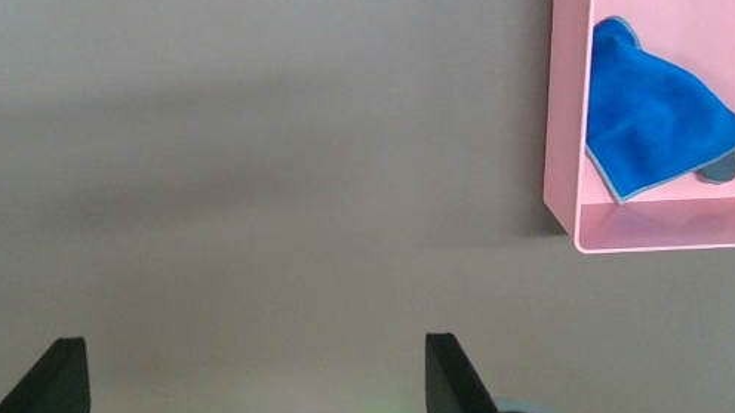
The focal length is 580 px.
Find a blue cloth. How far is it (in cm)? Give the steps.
Location: (657, 125)
Edge pixels: (596, 165), (682, 70)
Span in pixels = √((682 − 596)² + (165 − 70)²) = 128 px
Real span ≈ 12.8 cm
Distance = focal length × real span ÷ span in pixels = 580 × 12.8 ÷ 128 = 58.0 cm
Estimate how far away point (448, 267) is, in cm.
66.2
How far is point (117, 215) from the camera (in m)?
0.655
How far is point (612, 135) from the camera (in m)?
0.604
